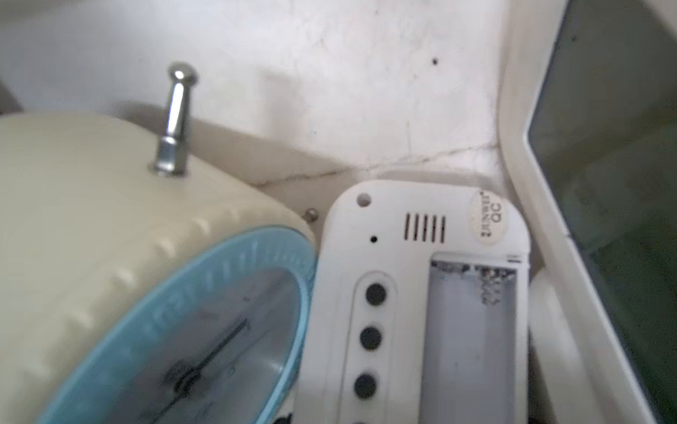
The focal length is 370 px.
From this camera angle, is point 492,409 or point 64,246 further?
point 492,409

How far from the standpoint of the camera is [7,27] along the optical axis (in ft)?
0.265

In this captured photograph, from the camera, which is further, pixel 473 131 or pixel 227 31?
pixel 473 131

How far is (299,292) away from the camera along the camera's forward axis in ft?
0.310

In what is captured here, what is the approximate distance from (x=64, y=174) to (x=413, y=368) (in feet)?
0.241

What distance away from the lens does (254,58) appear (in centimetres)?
8.5

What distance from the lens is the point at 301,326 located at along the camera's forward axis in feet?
0.324

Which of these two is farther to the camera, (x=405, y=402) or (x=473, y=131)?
(x=473, y=131)

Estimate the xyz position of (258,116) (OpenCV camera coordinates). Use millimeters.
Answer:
(-19, -22, 98)

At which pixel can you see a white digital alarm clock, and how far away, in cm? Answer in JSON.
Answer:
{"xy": [415, 346], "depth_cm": 8.5}

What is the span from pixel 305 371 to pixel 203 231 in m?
0.041

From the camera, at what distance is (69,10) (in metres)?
0.078

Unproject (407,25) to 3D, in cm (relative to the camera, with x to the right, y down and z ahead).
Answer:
(1.5, -3.7, 7.9)

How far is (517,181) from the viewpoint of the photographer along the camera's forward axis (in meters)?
0.090

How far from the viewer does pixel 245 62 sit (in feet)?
0.282

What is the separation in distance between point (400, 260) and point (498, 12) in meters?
0.056

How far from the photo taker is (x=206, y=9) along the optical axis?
7.7 cm
